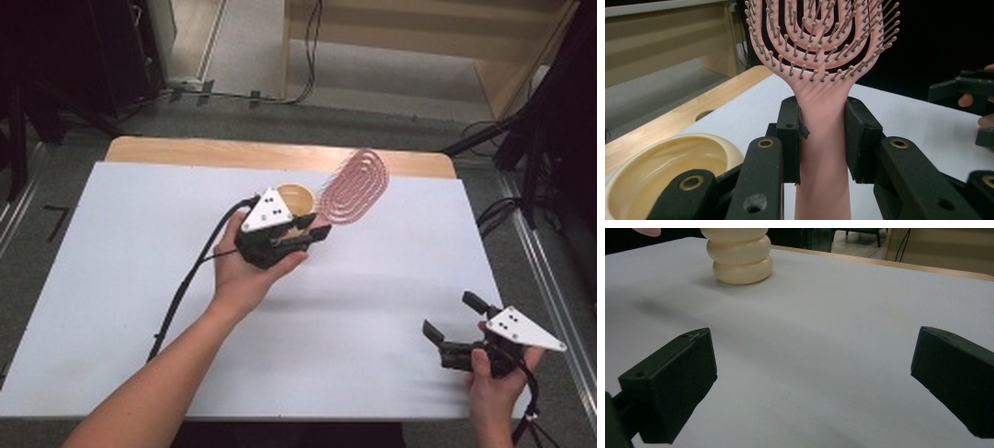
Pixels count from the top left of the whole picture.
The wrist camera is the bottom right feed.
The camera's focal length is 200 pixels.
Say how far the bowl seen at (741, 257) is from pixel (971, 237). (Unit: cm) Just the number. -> 143.1
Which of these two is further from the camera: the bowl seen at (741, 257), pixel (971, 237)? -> pixel (971, 237)
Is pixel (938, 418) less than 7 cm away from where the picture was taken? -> no
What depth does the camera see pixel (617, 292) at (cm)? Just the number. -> 32.5
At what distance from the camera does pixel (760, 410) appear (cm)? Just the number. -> 14.9
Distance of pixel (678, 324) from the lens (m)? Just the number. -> 0.245
